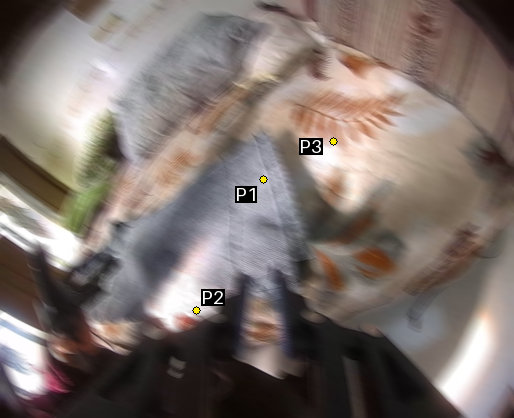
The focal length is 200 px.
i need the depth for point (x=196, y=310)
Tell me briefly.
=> About 19.6 centimeters.
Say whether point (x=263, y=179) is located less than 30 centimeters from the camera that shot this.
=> Yep.
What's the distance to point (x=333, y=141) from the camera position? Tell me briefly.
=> Estimated at 20.2 centimeters.
